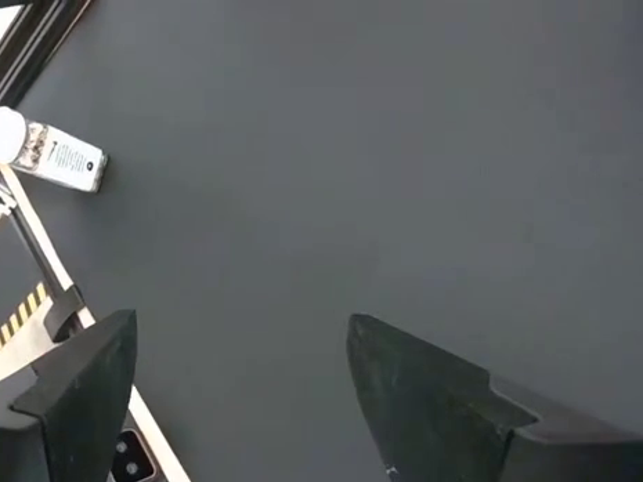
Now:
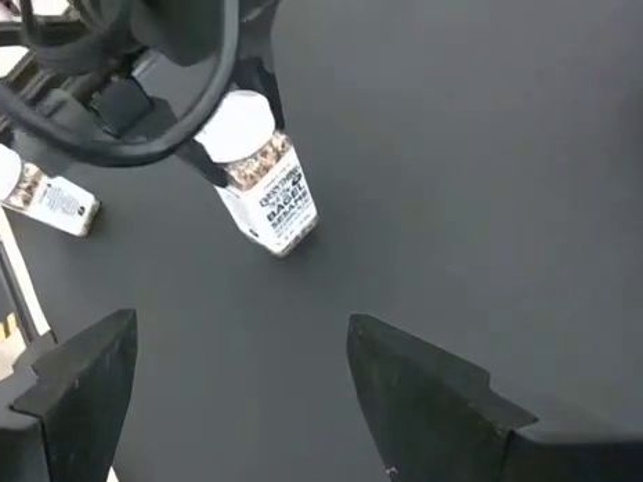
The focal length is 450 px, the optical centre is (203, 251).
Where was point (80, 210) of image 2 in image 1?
[89, 166]
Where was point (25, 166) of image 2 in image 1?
[30, 126]
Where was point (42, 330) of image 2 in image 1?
[66, 286]
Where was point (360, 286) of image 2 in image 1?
[368, 214]
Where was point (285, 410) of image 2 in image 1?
[303, 340]
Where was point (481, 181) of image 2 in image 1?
[488, 95]
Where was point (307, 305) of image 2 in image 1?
[318, 238]
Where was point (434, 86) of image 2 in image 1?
out of view
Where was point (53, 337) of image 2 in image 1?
[78, 292]
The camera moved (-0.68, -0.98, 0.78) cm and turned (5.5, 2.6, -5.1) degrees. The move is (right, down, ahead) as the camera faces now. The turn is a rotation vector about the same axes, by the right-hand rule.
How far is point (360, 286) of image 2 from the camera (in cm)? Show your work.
Match in image 1: (368, 214)
Lens distortion: small
With the camera's turn undone = (368, 214) rotated by (-5.5, -2.6, 5.1) degrees = (346, 271)
Shift in y = 271 - 286 = -15 px
Pixels from centre = 271 - 251 = 20 px
Depth = (focal length × move down - pixels from centre × move ahead) / shift = (450 × (-0.98) - 20 × 0.78) / (-15) = (-441 - 15.6) / (-15) = -456.6 / (-15) = 30.4 cm
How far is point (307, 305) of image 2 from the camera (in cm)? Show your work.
Match in image 1: (318, 238)
Lens distortion: small
With the camera's turn undone = (318, 238) rotated by (-5.5, -2.6, 5.1) degrees = (296, 290)
Shift in y = 290 - 305 = -15 px
Pixels from centre = 290 - 251 = 39 px
Depth = (focal length × move down - pixels from centre × move ahead) / shift = (450 × (-0.98) - 39 × 0.78) / (-15) = (-441 - 30.42) / (-15) = -471.42 / (-15) = 31.4 cm
